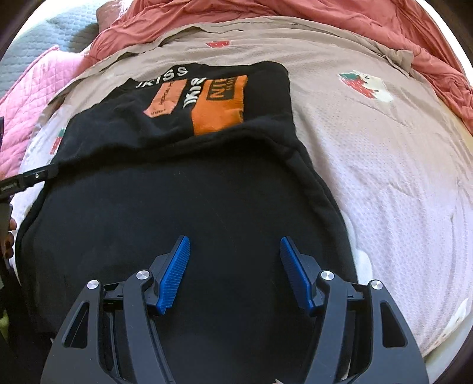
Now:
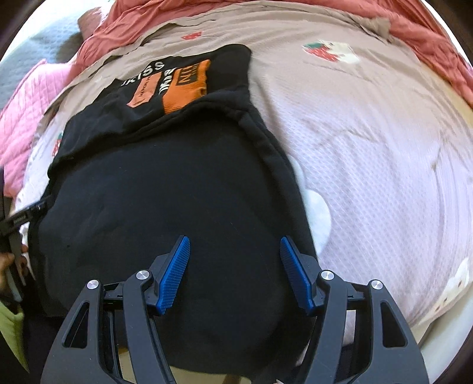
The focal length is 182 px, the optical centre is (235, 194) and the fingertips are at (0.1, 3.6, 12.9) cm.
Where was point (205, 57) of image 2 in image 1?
[239, 71]
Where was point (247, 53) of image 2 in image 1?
[286, 75]
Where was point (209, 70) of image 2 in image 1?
[246, 88]
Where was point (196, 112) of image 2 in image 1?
[236, 141]
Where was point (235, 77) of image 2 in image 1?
[277, 102]
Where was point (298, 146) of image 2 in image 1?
[349, 200]
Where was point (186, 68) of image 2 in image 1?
[219, 81]
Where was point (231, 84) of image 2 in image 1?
[275, 111]
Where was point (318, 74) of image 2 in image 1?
[358, 112]
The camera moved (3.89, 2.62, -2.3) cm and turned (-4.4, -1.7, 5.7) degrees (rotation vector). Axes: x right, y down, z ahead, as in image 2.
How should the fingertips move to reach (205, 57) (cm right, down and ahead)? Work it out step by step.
Same point in image 1: (239, 71)
Lens distortion: too large to triangulate
Depth ≈ 20.9 cm
Right of the camera ≈ -4.4 cm
Down from the camera ≈ -20.3 cm
Offset = (right, down, depth) - fingertips = (-4.4, -20.3, 20.9) - (0.1, 3.6, 12.9) = (-4.5, -23.9, 8.0) cm
Between the fingers? no
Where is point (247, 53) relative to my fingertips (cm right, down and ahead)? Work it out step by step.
Same point in image 1: (286, 75)
Lens distortion: too large to triangulate
Depth ≈ 20.1 cm
Right of the camera ≈ 1.8 cm
Down from the camera ≈ -20.1 cm
Offset = (right, down, depth) - fingertips = (1.8, -20.1, 20.1) - (0.1, 3.6, 12.9) = (1.7, -23.7, 7.2) cm
Between the fingers? no
